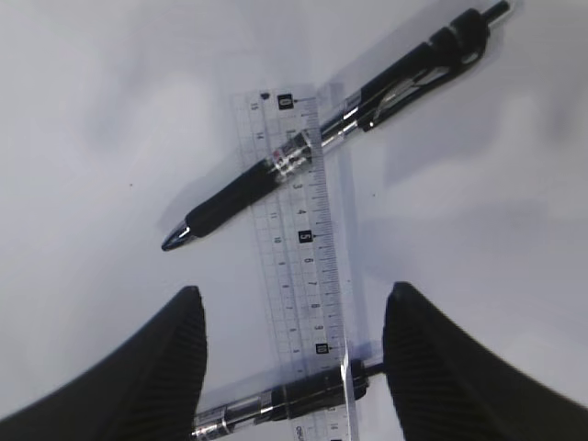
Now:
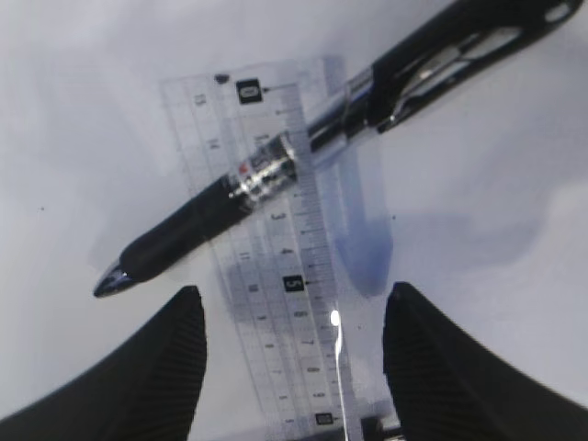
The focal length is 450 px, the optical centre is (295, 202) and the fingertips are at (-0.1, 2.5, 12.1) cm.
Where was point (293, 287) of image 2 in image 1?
[305, 239]
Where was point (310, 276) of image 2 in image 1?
[316, 230]
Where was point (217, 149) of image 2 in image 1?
[262, 139]
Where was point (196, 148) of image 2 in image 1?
[248, 138]
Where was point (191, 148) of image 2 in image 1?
[245, 138]
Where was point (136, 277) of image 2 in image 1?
[196, 233]
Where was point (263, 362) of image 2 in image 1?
[280, 300]
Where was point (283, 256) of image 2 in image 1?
[299, 216]
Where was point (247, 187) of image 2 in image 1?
[279, 166]
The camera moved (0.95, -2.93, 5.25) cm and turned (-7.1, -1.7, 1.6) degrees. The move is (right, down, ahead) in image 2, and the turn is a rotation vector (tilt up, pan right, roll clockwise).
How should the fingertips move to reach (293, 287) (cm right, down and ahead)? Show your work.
Match in image 1: (305, 239)
Lens distortion: small
With the camera's turn undone = (305, 239) rotated by (7.1, 1.7, -1.6) degrees = (319, 183)
Parallax in y = 183 - 287 = -104 px
Pixels from centre = 183 - 202 = -19 px
Depth = (focal length * move down - pixels from centre * move ahead) / parallax = (450 * (-2.93) - (-19) * 5.25) / (-104) = (-1318.5 - (-99.75)) / (-104) = -1218.75 / (-104) = 11.7 cm
Right of the camera = (x - centre x) * depth / focal length = (293 - 295) * 11.7 / 450 = -0.1 cm
Down from the camera = (y - centre y) * depth / focal length = (287 - 202) * 11.7 / 450 = 2.2 cm
Offset = (right, down, depth) - fingertips = (-0.1, 2.2, 11.7) - (-0.1, 2.5, 12.1) = (0.0, -0.3, -0.4) cm
If I closed now, would that point be between the fingertips? yes
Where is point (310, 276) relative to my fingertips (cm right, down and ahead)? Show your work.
Match in image 1: (316, 230)
Lens distortion: small
With the camera's turn undone = (316, 230) rotated by (7.1, 1.7, -1.6) degrees = (329, 173)
Parallax in y = 173 - 276 = -103 px
Pixels from centre = 173 - 202 = -29 px
Depth = (focal length * move down - pixels from centre * move ahead) / parallax = (450 * (-2.93) - (-29) * 5.25) / (-103) = (-1318.5 - (-152.25)) / (-103) = -1166.25 / (-103) = 11.3 cm
Right of the camera = (x - centre x) * depth / focal length = (310 - 295) * 11.3 / 450 = 0.4 cm
Down from the camera = (y - centre y) * depth / focal length = (276 - 202) * 11.3 / 450 = 1.9 cm
Offset = (right, down, depth) - fingertips = (0.4, 1.9, 11.3) - (-0.1, 2.5, 12.1) = (0.5, -0.6, -0.8) cm
If I closed now, would that point be between the fingertips? yes
